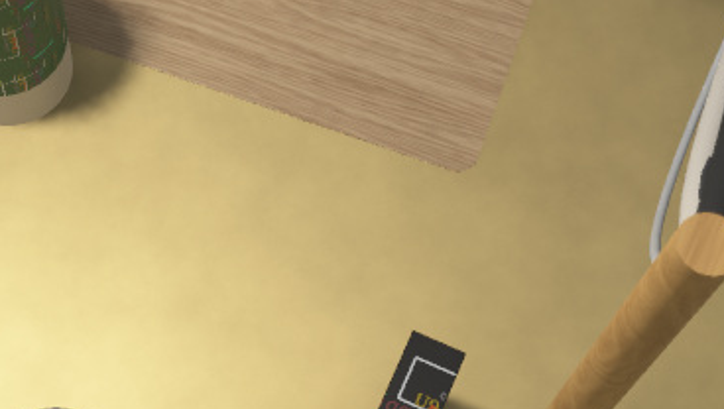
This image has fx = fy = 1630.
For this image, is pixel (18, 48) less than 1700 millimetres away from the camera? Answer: yes
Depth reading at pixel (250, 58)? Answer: 984 millimetres
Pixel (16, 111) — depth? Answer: 937 millimetres
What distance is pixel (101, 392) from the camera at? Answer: 898 millimetres
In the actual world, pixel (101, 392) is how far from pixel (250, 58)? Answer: 225 millimetres
